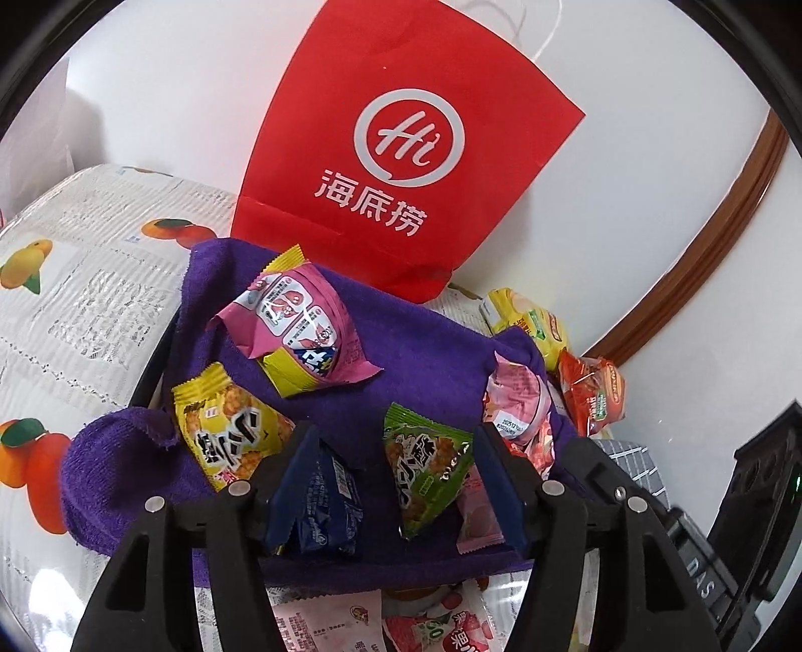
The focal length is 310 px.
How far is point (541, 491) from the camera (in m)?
0.072
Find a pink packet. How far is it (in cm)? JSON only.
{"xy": [290, 320], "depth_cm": 14.9}
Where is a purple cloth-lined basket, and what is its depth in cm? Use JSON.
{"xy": [421, 374], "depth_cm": 25.8}
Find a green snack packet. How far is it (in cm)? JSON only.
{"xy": [430, 456], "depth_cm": 14.9}
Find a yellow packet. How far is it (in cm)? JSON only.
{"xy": [226, 426], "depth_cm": 9.6}
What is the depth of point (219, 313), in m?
0.127
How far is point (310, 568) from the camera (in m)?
0.095
